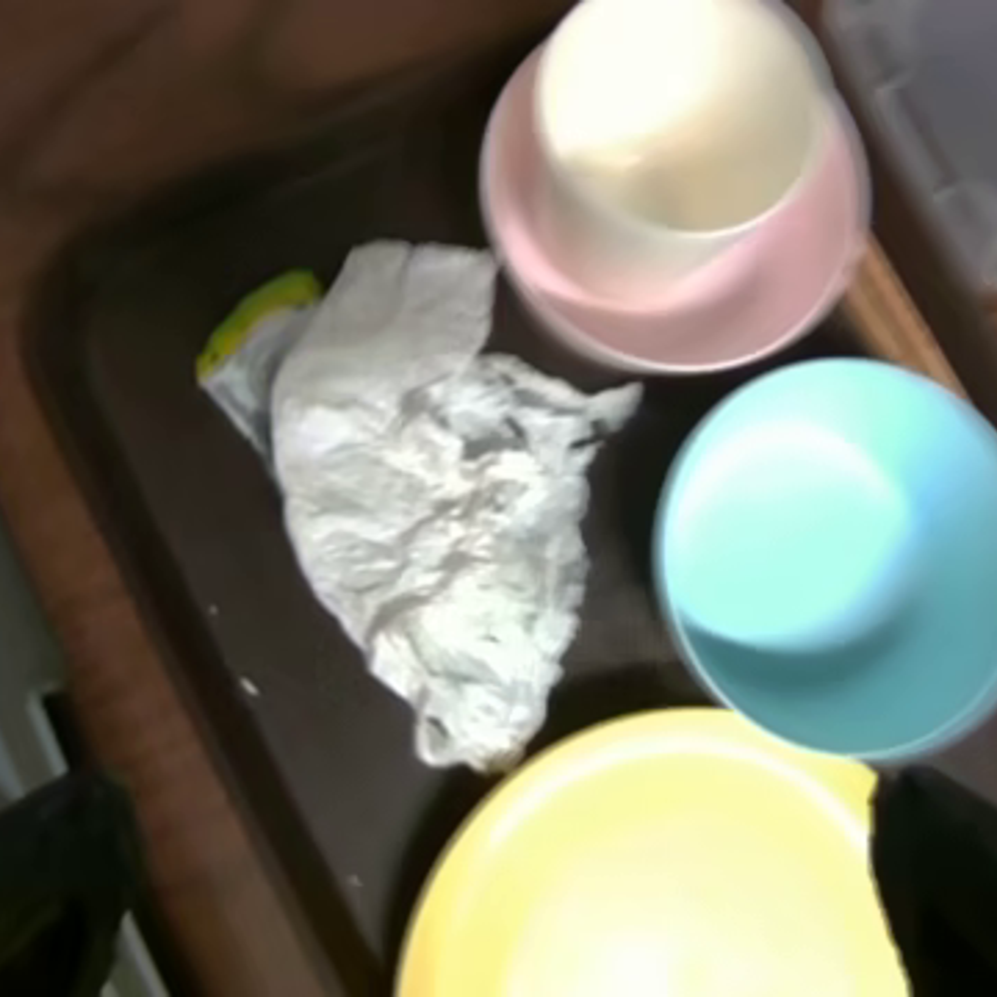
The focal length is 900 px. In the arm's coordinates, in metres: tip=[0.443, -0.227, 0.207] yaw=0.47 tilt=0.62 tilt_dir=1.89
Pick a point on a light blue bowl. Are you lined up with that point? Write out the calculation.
Light blue bowl: at (851, 530)
Going straight down, the gripper lands at: (424, 704)
Gap right in the image: about 0.148 m
Gap up in the image: about 0.059 m
Image right, in the arm's axes = (cos(yaw), sin(yaw)) = (cos(0.47), sin(0.47)) = (0.892, 0.453)
Image up, in the arm's axes = (-sin(yaw), cos(yaw)) = (-0.453, 0.892)
Move = gap right * image right + gap up * image up = 0.148 * (0.892, 0.453) + 0.059 * (-0.453, 0.892) = (0.105, 0.120) m
Target = tip + move = (0.443, -0.227) + (0.105, 0.120) = (0.548, -0.107) m
Length of the move = sqrt(0.105^2 + 0.120^2) = 0.159 m
Lined up (within 0.02 m)? 0.159 >= 0.02, so no
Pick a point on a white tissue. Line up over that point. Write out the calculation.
White tissue: at (438, 441)
Going straight down, the gripper lands at: (424, 704)
Gap right in the image: about 0.003 m
Gap up in the image: about 0.080 m
Image right, in the arm's axes = (cos(yaw), sin(yaw)) = (cos(0.47), sin(0.47)) = (0.892, 0.453)
Image up, in the arm's axes = (-sin(yaw), cos(yaw)) = (-0.453, 0.892)
Move = gap right * image right + gap up * image up = 0.003 * (0.892, 0.453) + 0.080 * (-0.453, 0.892) = (-0.034, 0.073) m
Target = tip + move = (0.443, -0.227) + (-0.034, 0.073) = (0.409, -0.154) m
Length of the move = sqrt((-0.034)^2 + 0.073^2) = 0.081 m
Already lined up (within 0.02 m)? 0.081 >= 0.02, so no
